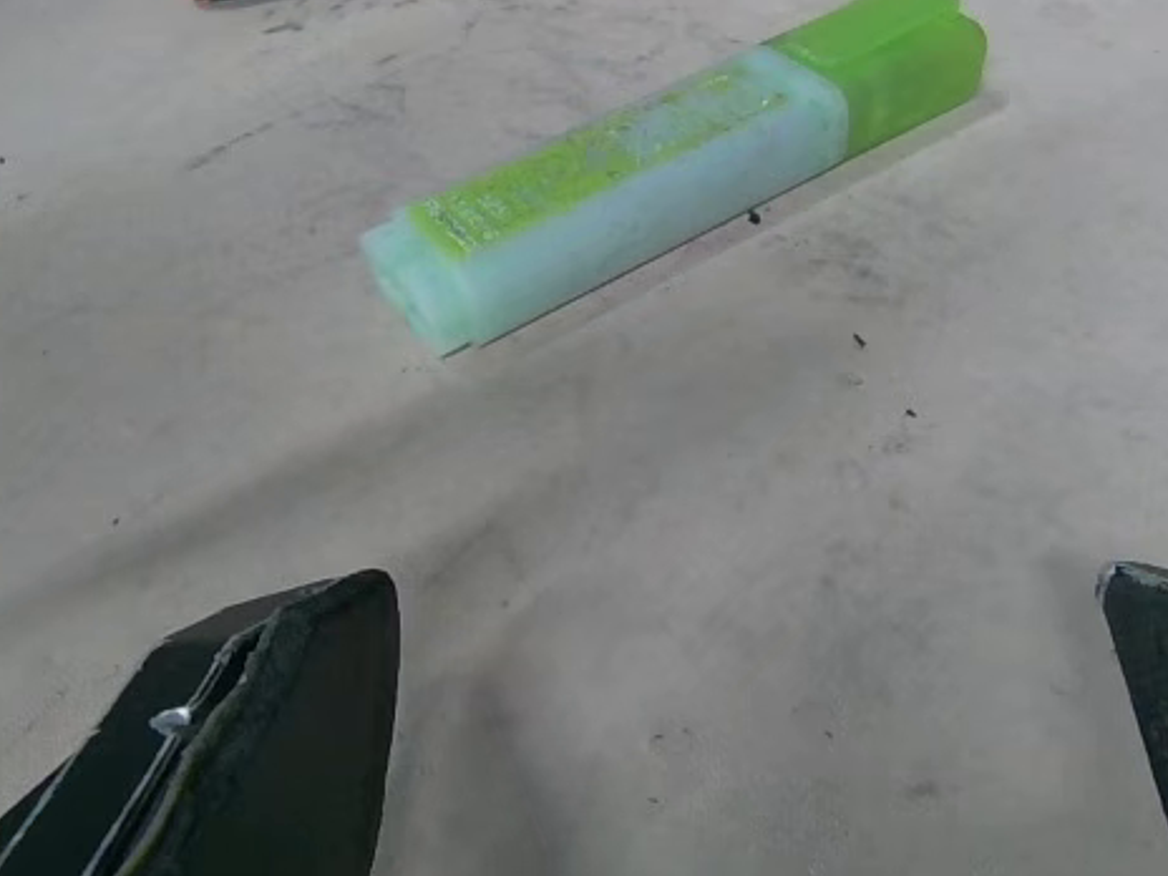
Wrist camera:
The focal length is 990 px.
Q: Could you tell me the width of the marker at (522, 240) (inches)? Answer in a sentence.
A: Edge to edge, the marker at (522, 240) spans 0.9in.
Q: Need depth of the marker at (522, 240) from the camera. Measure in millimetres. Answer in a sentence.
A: The marker at (522, 240) sits 141mm from the camera.
